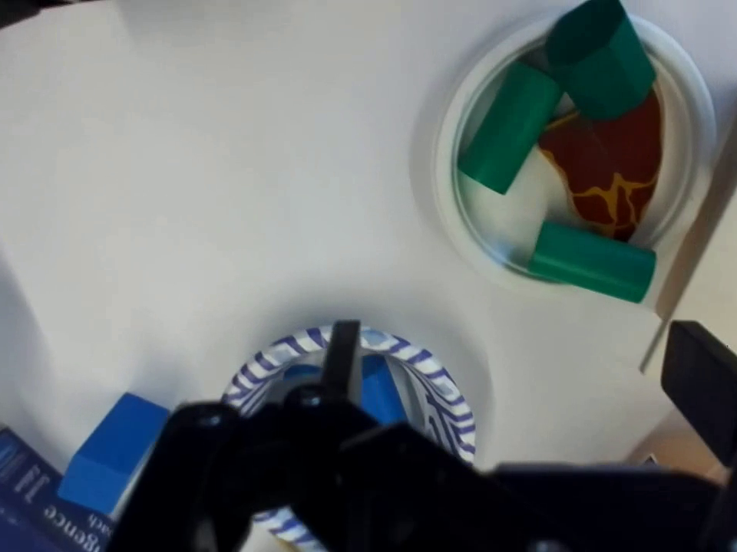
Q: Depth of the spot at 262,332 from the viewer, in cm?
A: 33.9cm.
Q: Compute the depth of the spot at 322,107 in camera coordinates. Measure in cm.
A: 29.7cm.
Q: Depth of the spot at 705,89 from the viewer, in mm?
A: 278mm.
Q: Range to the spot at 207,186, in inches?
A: 12.3in.
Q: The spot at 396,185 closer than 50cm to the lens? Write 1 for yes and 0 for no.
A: 1
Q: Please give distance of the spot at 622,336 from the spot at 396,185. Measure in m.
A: 0.167m.
